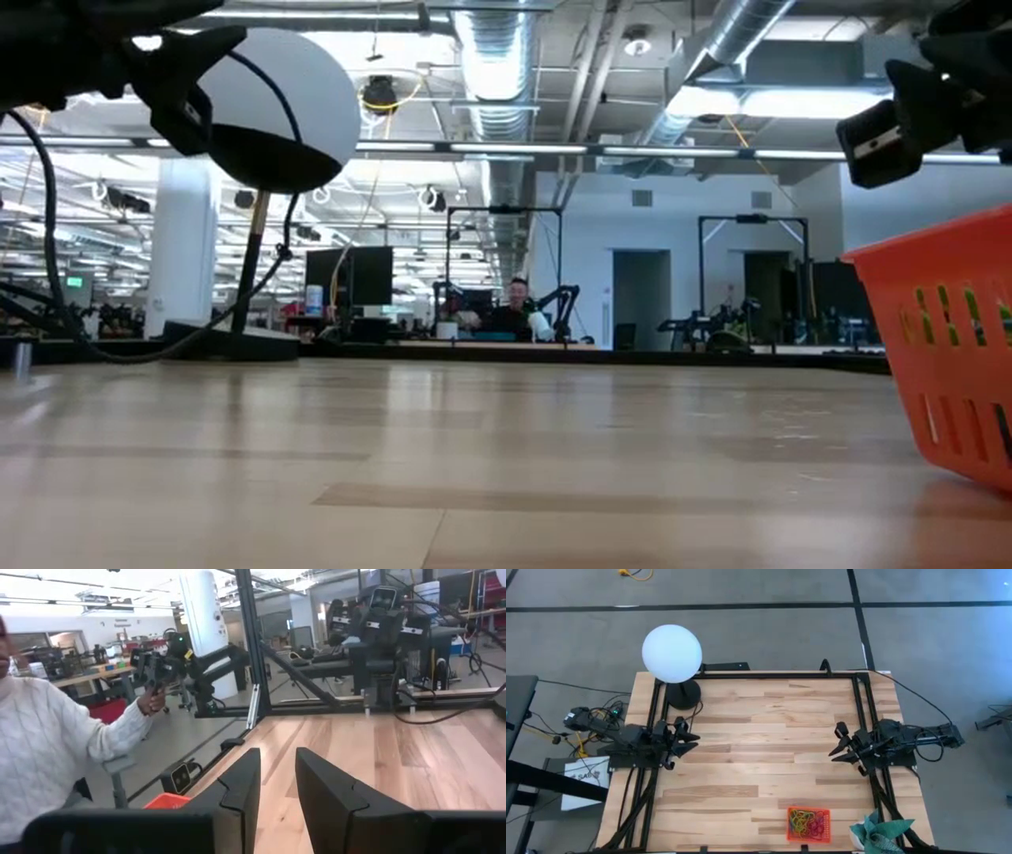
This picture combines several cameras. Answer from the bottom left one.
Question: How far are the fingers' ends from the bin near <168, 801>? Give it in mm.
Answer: I'd put it at 304 millimetres.

